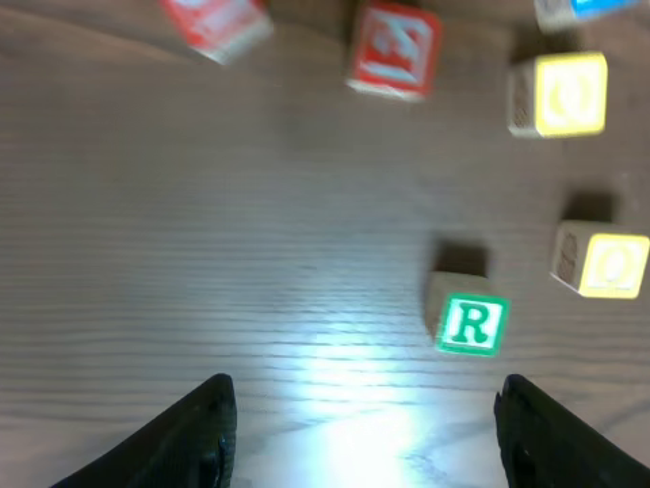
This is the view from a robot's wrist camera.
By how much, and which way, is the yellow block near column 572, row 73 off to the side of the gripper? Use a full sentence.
Centering the tool tip on the yellow block near column 572, row 73 calls for a sideways translation of 0.085 meters right.
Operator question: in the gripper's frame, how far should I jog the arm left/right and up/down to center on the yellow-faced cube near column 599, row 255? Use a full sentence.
In the gripper frame, pointing the fingers straight at the yellow-faced cube near column 599, row 255 calls for a shift of 0.108 meters right and 0.020 meters down.
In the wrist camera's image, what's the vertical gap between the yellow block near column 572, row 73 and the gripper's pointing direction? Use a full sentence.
In the end effector frame, the vertical misalignment between the approach axis and the yellow block near column 572, row 73 is 0.056 meters up.
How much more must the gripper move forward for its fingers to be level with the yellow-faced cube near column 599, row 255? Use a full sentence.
Along the tool axis, the yellow-faced cube near column 599, row 255 sits beyond the tool tip by 0.107 meters.
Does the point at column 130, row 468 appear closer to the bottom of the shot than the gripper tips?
Yes.
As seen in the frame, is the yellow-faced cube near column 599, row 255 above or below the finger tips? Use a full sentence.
In the frame, the yellow-faced cube near column 599, row 255 is above the finger tips.
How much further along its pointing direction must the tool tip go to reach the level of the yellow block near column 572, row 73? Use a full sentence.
The axial distance from the jaws to the yellow block near column 572, row 73 is 0.119 meters.
